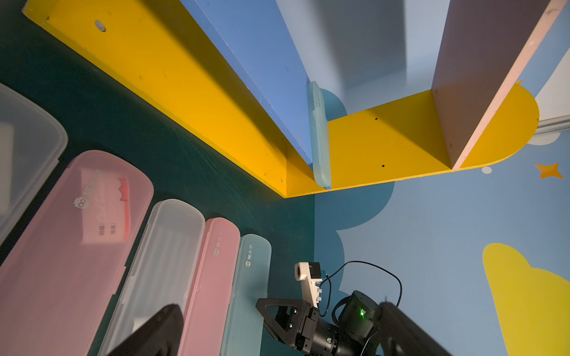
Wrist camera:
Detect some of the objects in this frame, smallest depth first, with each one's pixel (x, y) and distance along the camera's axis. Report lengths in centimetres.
- pink plastic pencil case: [58, 281], 16.4 cm
- yellow wooden shelf: [155, 49], 26.8 cm
- pink plastic pencil case: [205, 314], 28.4 cm
- light blue pencil case: [242, 336], 34.6 cm

